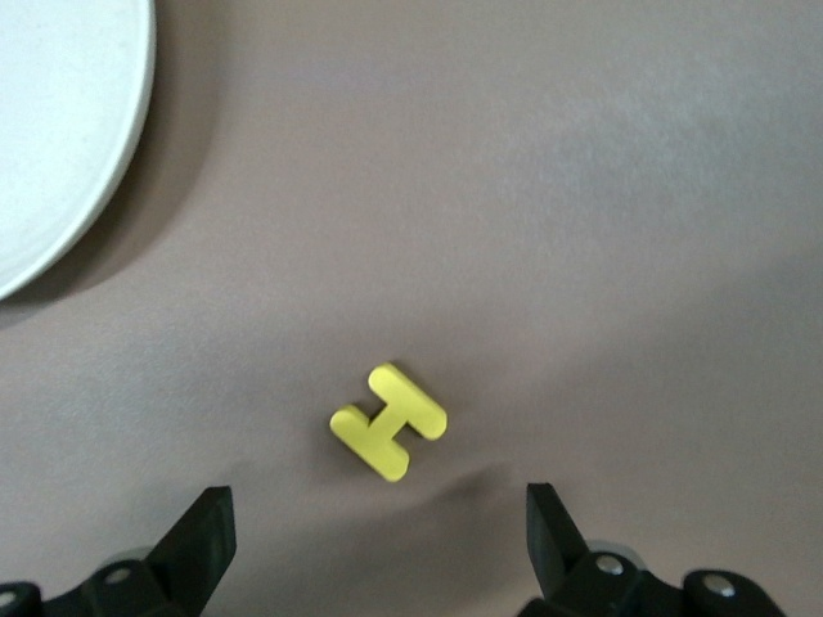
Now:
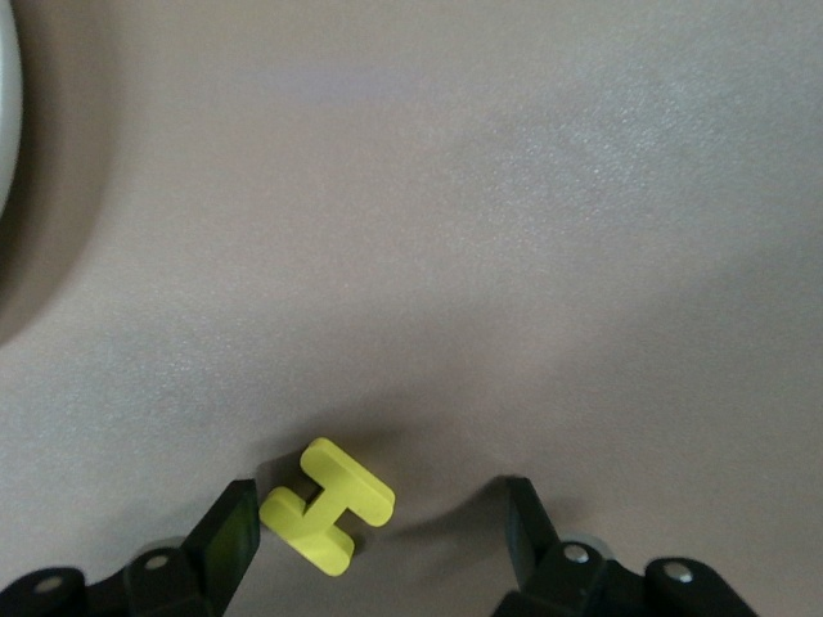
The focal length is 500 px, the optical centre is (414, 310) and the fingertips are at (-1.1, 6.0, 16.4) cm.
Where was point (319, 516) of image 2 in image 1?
[382, 427]
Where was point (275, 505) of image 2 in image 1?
[344, 419]
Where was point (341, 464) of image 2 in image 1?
[402, 385]
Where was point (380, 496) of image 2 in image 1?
[436, 413]
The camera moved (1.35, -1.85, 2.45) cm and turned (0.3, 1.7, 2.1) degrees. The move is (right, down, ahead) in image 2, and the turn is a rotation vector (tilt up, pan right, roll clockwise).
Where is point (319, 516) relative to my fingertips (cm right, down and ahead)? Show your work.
In image 1: (382, 427)
Lens distortion: small
Without the rotation = (382, 427) rotated by (-0.3, -1.7, -2.1) degrees = (371, 431)
Disparity in y = 431 - 516 = -85 px
Pixels from centre = 431 - 310 = 121 px
Depth = (focal length * move down - pixels from centre * move ahead) / disparity = (500 * (-1.85) - 121 * 2.45) / (-85) = (-925 - 296.45) / (-85) = -1221.45 / (-85) = 14.4 cm
Right of the camera = (x - centre x) * depth / focal length = (319 - 414) * 14.4 / 500 = -2.7 cm
Down from the camera = (y - centre y) * depth / focal length = (516 - 310) * 14.4 / 500 = 5.9 cm
Offset = (right, down, depth) - fingertips = (-2.7, 5.9, 14.4) - (-1.1, 6.0, 16.4) = (-1.6, -0.1, -2.0) cm
Between the fingers? yes
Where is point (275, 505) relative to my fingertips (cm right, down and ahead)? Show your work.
In image 1: (344, 419)
Lens distortion: small
Without the rotation = (344, 419) rotated by (-0.3, -1.7, -2.1) degrees = (333, 425)
Disparity in y = 425 - 505 = -80 px
Pixels from centre = 425 - 310 = 115 px
Depth = (focal length * move down - pixels from centre * move ahead) / disparity = (500 * (-1.85) - 115 * 2.45) / (-80) = (-925 - 281.75) / (-80) = -1206.75 / (-80) = 15.1 cm
Right of the camera = (x - centre x) * depth / focal length = (275 - 414) * 15.1 / 500 = -4.2 cm
Down from the camera = (y - centre y) * depth / focal length = (505 - 310) * 15.1 / 500 = 5.9 cm
Offset = (right, down, depth) - fingertips = (-4.2, 5.9, 15.1) - (-1.1, 6.0, 16.4) = (-3.1, -0.1, -1.3) cm
Between the fingers? maybe
